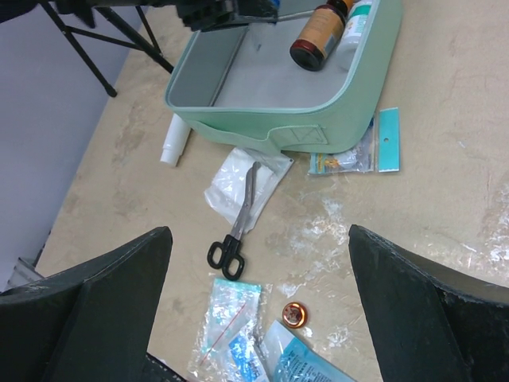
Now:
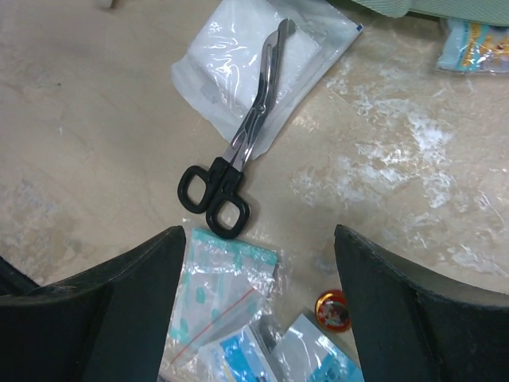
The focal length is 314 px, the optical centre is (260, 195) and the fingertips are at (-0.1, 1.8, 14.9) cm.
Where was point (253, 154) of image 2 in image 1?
[245, 230]
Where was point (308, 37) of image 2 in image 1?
[267, 167]
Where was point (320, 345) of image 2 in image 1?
[286, 337]
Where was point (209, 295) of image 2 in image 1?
[223, 318]
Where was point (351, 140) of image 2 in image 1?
[295, 215]
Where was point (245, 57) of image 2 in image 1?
[238, 181]
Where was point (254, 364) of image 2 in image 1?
[248, 355]
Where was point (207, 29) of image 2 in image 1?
[220, 171]
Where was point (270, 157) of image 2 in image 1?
[255, 230]
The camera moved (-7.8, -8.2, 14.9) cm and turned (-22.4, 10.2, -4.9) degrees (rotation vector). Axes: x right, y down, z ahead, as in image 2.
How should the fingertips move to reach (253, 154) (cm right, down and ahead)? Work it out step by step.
Same point in image 1: (245, 230)
Lens distortion: small
With the camera's turn undone = (245, 230) rotated by (22.4, -10.2, 4.9) degrees = (188, 100)
Disparity in x = 188 - 253 = -65 px
Pixels from centre = 188 - 260 = -72 px
Depth = (focal length * move right - pixels from centre * move ahead) / disparity = (314 * (-7.8) - (-72) * 14.9) / (-65) = (-2449.2 - (-1072.8)) / (-65) = -1376.4 / (-65) = 21.2 cm
Right of the camera = (x - centre x) * depth / focal length = (253 - 260) * 21.2 / 314 = -0.5 cm
Down from the camera = (y - centre y) * depth / focal length = (154 - 195) * 21.2 / 314 = -2.8 cm
From the fingertips = (right, down, depth) - fingertips = (-0.5, -2.8, 21.2) - (-0.1, 1.8, 14.9) = (-0.4, -4.6, 6.3) cm
Between the fingers? no
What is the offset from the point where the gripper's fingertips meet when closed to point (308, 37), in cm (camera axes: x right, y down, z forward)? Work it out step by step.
Same point in image 1: (267, 167)
Lens distortion: small
With the camera's turn undone = (267, 167) rotated by (22.4, -10.2, 4.9) degrees = (216, 28)
Disparity in x = 216 - 308 = -92 px
Pixels from centre = 216 - 260 = -44 px
Depth = (focal length * move right - pixels from centre * move ahead) / disparity = (314 * (-7.8) - (-44) * 14.9) / (-92) = (-2449.2 - (-655.6)) / (-92) = -1793.6 / (-92) = 19.5 cm
Right of the camera ≈ 3.0 cm
Down from the camera ≈ -10.0 cm
From the fingertips = (right, down, depth) - fingertips = (3.0, -10.0, 19.5) - (-0.1, 1.8, 14.9) = (3.1, -11.8, 4.6) cm
Between the fingers? no
